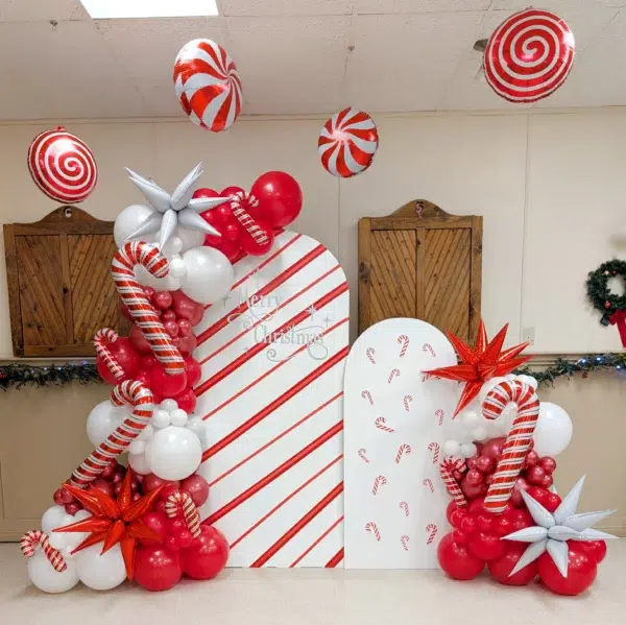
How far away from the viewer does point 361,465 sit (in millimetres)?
2672

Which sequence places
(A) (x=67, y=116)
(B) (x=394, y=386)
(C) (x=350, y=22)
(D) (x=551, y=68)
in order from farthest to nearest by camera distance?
1. (A) (x=67, y=116)
2. (B) (x=394, y=386)
3. (C) (x=350, y=22)
4. (D) (x=551, y=68)

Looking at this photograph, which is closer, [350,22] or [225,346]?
[350,22]

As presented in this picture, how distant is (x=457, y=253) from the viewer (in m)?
3.03

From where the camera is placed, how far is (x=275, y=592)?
97.6 inches

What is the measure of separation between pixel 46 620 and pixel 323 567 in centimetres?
140

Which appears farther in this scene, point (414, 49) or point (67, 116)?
point (67, 116)

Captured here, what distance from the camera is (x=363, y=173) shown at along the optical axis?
3176mm

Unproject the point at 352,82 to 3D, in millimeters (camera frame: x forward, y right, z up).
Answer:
(2768, 227, 1332)

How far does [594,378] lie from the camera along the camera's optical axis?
3.21m

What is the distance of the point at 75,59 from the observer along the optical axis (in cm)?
251

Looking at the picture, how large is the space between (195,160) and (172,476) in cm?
201

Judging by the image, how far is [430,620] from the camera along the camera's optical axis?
224cm

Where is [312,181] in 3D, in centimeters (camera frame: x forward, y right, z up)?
(318, 0, 88)

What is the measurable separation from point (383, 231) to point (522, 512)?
1.77 m

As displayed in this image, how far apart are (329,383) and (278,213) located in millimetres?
983

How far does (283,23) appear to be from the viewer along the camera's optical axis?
7.32ft

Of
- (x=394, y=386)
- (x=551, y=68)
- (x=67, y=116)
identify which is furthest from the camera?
(x=67, y=116)

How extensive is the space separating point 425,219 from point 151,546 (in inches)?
95.3

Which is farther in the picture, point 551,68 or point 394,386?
point 394,386

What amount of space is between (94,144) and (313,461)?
8.21 ft

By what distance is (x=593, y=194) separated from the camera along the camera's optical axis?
318 centimetres

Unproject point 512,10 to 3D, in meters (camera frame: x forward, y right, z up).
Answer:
(2.17, 0.91, 1.37)
